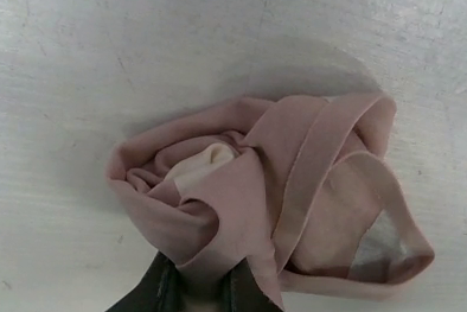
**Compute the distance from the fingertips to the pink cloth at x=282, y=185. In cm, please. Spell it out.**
four centimetres

